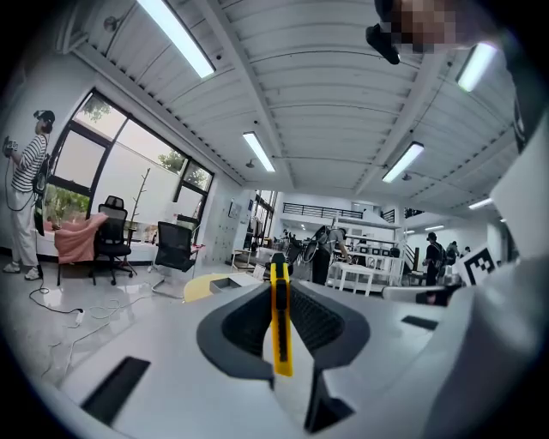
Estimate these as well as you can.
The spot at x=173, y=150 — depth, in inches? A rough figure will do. Somewhere near 92 inches.
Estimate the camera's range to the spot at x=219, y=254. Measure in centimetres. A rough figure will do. The depth is 334 centimetres.
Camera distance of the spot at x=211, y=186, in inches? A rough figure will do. About 141 inches from the camera.
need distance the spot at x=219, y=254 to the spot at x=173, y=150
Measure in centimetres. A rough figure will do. It's about 287 centimetres.
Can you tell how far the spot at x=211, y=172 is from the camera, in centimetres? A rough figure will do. The depth is 356 centimetres.
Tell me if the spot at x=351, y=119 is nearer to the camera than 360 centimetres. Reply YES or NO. YES
